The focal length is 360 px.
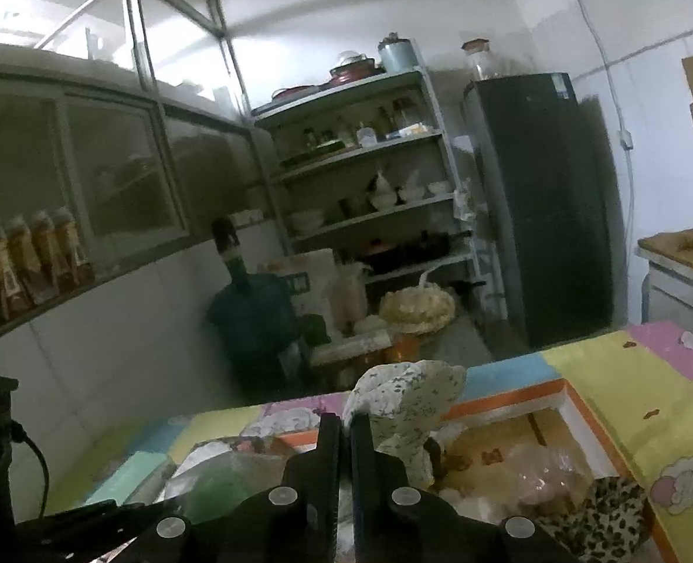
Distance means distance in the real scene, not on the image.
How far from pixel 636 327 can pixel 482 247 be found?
178.9cm

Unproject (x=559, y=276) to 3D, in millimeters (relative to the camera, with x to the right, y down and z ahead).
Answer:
(1151, -59, 1725)

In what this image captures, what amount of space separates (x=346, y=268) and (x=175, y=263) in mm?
750

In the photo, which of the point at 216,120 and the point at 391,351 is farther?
the point at 216,120

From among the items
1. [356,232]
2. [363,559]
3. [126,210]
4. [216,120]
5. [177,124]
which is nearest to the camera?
[363,559]

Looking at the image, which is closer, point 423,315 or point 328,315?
point 423,315

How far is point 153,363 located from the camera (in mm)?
778

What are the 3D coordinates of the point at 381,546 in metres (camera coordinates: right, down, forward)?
(0.008, 0.055, 0.061)

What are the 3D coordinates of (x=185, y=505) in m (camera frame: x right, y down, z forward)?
(-0.088, 0.116, 0.152)

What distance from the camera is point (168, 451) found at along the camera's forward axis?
0.426m

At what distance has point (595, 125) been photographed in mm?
1570

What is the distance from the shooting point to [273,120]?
197.9cm

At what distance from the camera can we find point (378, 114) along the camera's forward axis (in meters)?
2.111

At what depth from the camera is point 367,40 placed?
2015mm

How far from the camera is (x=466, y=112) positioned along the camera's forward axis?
1863 mm

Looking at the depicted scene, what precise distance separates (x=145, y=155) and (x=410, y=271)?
56.51 inches

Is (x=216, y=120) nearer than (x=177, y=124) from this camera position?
No

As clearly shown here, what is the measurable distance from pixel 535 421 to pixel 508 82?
68.48 inches

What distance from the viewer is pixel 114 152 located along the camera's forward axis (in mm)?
925

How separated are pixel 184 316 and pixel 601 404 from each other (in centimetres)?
100.1

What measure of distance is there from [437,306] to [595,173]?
129.1 centimetres

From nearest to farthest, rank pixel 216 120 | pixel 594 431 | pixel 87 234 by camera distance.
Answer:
pixel 594 431
pixel 87 234
pixel 216 120

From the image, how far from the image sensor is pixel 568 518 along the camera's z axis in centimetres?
15.6
